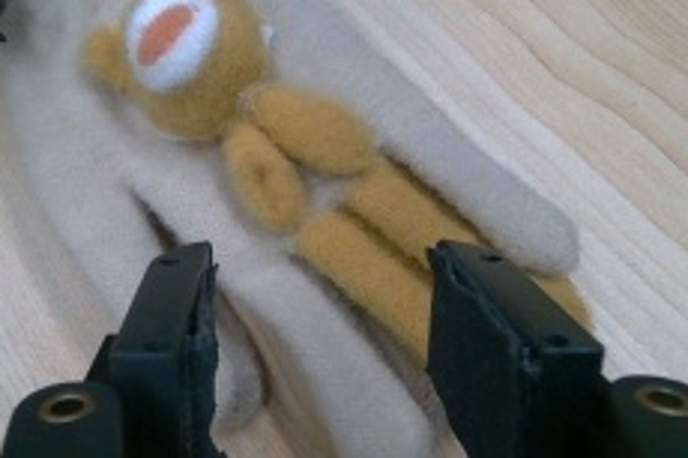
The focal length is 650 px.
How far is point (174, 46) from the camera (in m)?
0.14
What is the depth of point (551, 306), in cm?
8.0
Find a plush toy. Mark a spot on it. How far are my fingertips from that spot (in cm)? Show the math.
Where the fingertips would meet: at (319, 286), depth ≈ 11.2 cm
Plush toy: at (183, 61), depth ≈ 14.3 cm
Ahead = object depth - fingertip depth = 14.3 - 11.2 = 3.1 cm
Right of the fingertips ≈ -2.7 cm
Down from the fingertips ≈ -4.8 cm
Total distance = sqrt(ahead^2 + right^2 + down^2) = sqrt(3.1^2 + (-2.7)^2 + (-4.8)^2) = 6.3 cm
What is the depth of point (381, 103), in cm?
16.2
